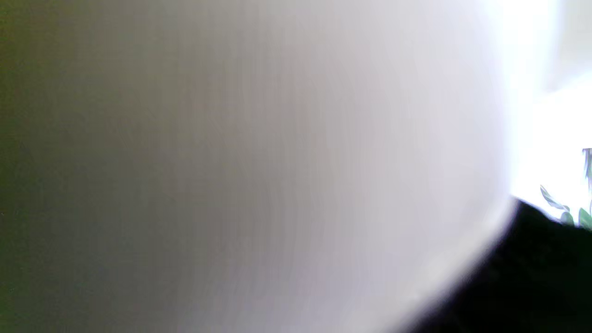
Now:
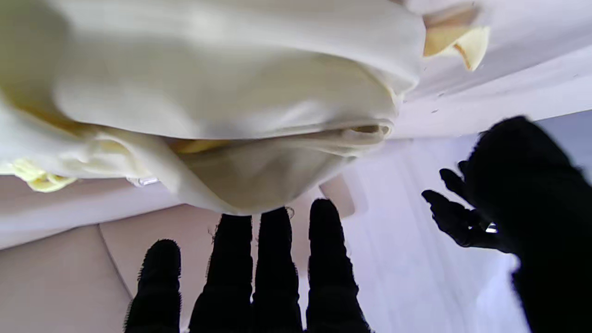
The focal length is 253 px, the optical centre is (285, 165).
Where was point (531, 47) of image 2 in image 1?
out of view
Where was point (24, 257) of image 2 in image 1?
out of view
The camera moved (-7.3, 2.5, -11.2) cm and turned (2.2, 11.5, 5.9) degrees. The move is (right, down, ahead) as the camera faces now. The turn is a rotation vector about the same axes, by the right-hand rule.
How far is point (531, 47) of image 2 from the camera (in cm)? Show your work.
Match in image 1: out of view, so can't triangulate
Depth ≈ 21.4 cm
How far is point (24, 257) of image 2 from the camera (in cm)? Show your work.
Match in image 1: out of view, so can't triangulate
Depth ≈ 36.1 cm
